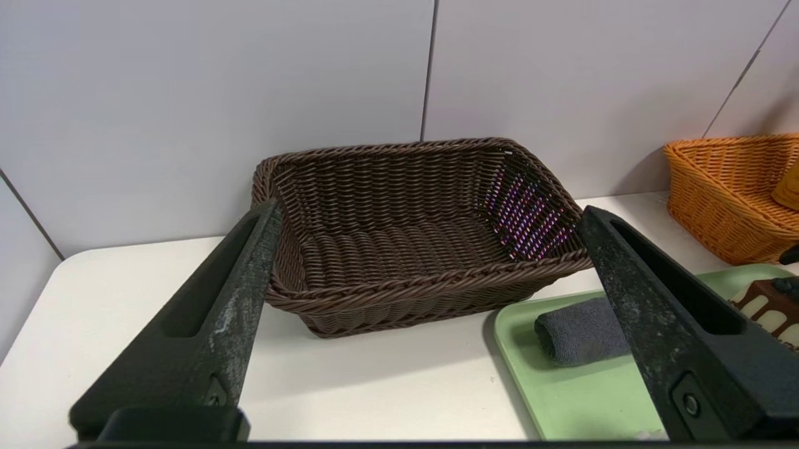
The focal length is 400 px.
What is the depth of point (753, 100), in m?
0.524
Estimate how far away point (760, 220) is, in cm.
42.1
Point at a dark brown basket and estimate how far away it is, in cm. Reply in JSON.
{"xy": [428, 237], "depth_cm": 47.2}
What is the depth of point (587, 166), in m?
0.533
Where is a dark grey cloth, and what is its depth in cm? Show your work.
Location: (581, 335)
Opposite edges: (571, 305), (589, 363)
Span in the image = sqrt((589 - 571)^2 + (363 - 305)^2) = 61 px
Real span ≈ 4.9 cm
Depth = focal length * real span / span in the image = 400 * 4.9 / 61 = 32.1 cm
